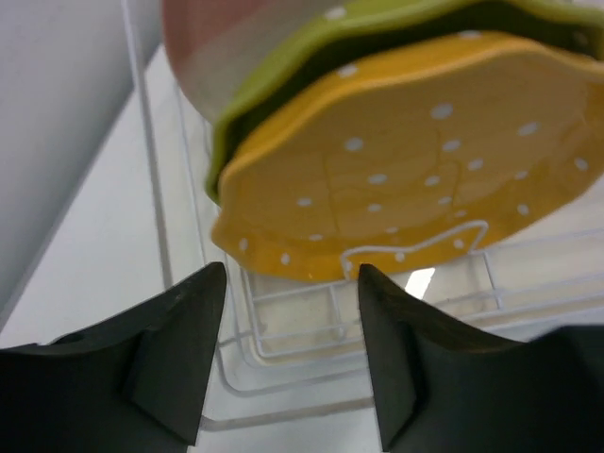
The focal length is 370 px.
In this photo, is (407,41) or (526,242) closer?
(407,41)

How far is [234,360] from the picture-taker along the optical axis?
0.32 m

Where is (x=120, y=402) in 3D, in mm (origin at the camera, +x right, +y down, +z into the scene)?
(-33, 31, 66)

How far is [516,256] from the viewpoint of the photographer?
0.28 metres

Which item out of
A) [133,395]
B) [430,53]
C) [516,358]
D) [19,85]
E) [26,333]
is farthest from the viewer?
[26,333]

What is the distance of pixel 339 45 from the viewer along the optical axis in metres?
0.11

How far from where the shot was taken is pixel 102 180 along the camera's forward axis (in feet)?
1.21

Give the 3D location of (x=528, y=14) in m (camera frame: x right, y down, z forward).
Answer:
(0.070, -0.068, 0.114)

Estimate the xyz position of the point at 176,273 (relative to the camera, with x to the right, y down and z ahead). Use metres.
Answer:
(-0.120, 0.039, 0.343)

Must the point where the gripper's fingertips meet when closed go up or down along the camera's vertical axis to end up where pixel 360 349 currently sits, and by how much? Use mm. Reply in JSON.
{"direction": "down", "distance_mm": 77}

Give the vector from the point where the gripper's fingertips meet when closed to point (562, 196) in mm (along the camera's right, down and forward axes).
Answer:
(141, -35, 41)

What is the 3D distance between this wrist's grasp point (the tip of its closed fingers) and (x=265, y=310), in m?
0.17

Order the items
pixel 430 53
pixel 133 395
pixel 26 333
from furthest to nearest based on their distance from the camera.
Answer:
1. pixel 26 333
2. pixel 430 53
3. pixel 133 395

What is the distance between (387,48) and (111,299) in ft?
1.11

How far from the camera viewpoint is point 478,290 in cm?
28.1

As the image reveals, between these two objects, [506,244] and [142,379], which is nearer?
[142,379]

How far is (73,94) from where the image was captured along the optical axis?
358 millimetres

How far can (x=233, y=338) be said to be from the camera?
0.32 meters

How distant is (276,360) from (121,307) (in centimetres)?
15.8

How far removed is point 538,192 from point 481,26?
11.9cm

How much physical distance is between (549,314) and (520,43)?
0.24m

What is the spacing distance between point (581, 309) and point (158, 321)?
307 mm

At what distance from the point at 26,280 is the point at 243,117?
368 mm

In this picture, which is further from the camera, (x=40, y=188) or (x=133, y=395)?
(x=40, y=188)

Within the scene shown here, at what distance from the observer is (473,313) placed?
0.915 ft

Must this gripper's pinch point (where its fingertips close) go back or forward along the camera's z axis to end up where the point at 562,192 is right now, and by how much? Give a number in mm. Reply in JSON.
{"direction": "forward", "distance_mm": 40}

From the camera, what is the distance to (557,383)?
36 millimetres
